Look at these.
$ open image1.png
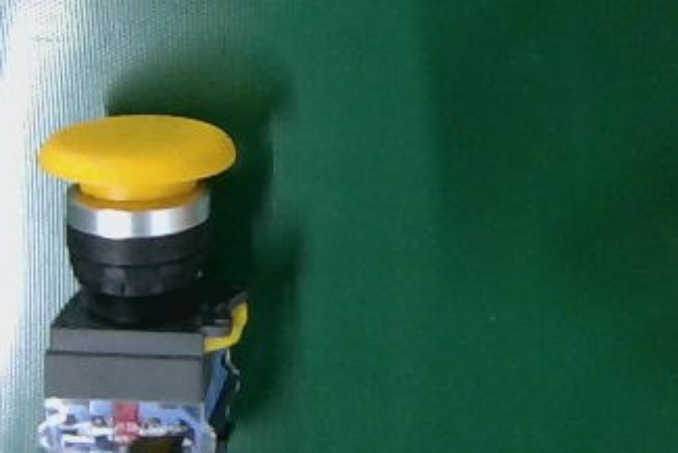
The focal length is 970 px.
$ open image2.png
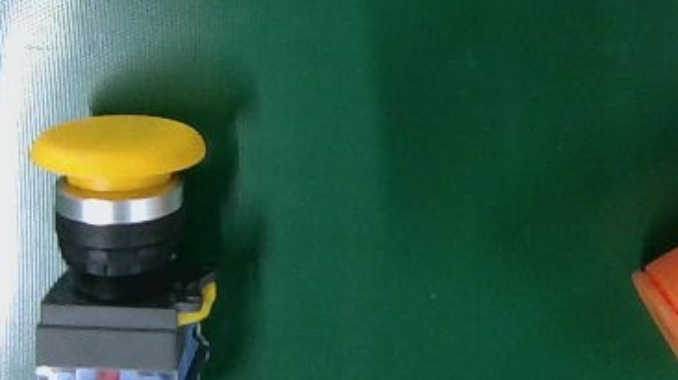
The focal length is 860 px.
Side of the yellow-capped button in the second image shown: left.
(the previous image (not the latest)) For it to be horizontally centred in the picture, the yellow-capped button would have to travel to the right.
